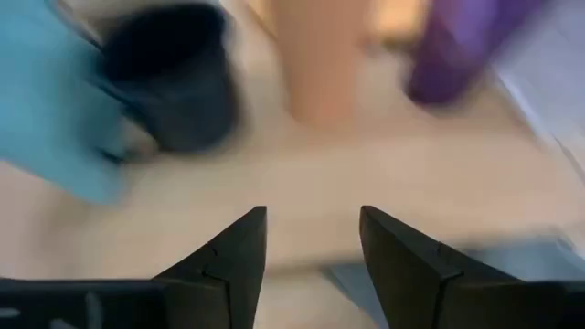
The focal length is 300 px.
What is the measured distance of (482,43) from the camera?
8.21 inches

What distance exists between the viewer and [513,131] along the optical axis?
26.0cm

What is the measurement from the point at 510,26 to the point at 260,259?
0.222m

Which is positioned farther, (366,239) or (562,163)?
(562,163)

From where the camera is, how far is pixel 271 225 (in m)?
0.228

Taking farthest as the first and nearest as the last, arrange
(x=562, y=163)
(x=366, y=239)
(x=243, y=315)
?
(x=562, y=163) > (x=366, y=239) > (x=243, y=315)

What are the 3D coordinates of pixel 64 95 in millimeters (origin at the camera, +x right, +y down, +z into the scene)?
(-157, -50, 206)

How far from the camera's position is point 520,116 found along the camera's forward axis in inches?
10.10

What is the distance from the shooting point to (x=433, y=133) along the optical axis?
0.262m

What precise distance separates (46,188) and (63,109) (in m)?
0.146

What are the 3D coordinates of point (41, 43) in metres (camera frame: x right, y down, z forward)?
(-0.165, -0.082, 0.197)

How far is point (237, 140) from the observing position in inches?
10.50

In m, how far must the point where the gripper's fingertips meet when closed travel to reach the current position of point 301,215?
0.123

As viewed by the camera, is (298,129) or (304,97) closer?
(304,97)

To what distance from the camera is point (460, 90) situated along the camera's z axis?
251 mm

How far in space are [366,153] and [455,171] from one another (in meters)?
0.073

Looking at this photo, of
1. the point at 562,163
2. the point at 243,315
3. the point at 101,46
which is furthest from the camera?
the point at 562,163

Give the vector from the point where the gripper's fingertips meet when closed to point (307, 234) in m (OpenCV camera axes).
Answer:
(0.002, 0.032, 0.114)

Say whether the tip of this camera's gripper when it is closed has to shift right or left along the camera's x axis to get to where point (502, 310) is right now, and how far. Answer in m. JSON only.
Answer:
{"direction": "right", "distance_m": 0.023}

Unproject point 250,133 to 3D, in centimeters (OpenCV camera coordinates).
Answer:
(-3.5, -3.0, 26.9)

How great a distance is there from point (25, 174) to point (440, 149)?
0.407m

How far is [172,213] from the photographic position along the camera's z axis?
0.772 ft

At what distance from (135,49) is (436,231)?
27.5 centimetres

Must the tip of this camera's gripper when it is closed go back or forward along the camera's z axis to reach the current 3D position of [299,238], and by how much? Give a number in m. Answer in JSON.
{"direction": "forward", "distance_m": 0.113}

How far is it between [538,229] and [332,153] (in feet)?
0.536

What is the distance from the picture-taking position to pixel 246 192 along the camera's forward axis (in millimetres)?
242

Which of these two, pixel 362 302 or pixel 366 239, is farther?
pixel 362 302
